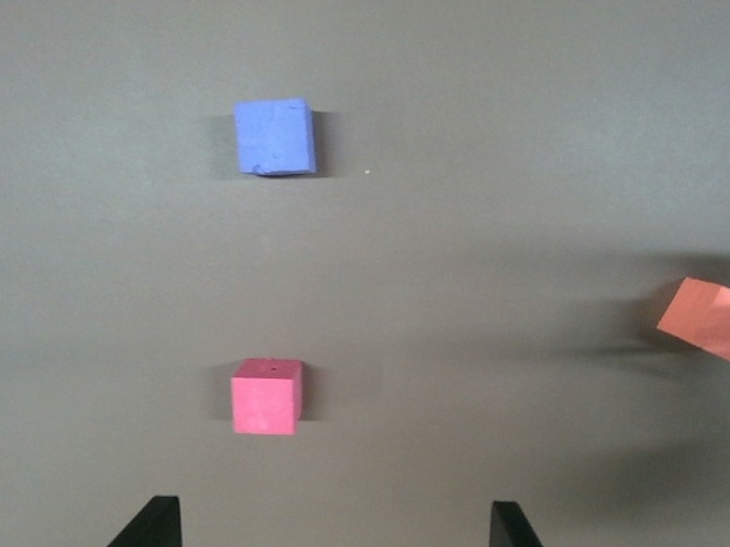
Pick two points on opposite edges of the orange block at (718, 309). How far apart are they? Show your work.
Actual span ≈ 6.1 cm
Endpoints: (701, 348), (729, 288)
Apparent span = √((729 − 701)² + (348 − 288)²) = 66 px
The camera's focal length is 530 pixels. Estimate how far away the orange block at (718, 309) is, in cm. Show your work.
Distance = focal length × actual span / apparent span = 530 × 6.1 / 66 = 49.0 cm
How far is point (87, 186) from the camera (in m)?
0.521
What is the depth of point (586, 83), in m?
0.494
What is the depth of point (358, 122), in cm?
50.4
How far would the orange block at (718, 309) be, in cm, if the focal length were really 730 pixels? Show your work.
Distance = focal length × actual span / apparent span = 730 × 6.1 / 66 = 67.5 cm
